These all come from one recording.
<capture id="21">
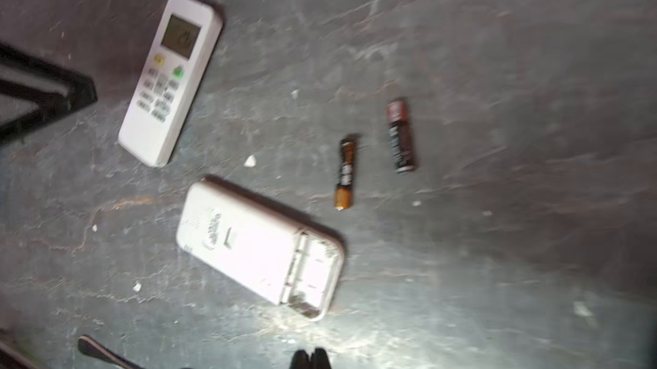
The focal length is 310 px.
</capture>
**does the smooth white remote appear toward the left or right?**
Left.

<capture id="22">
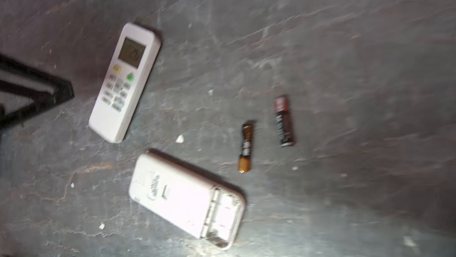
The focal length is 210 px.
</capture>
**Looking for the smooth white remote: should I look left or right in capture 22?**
Left.

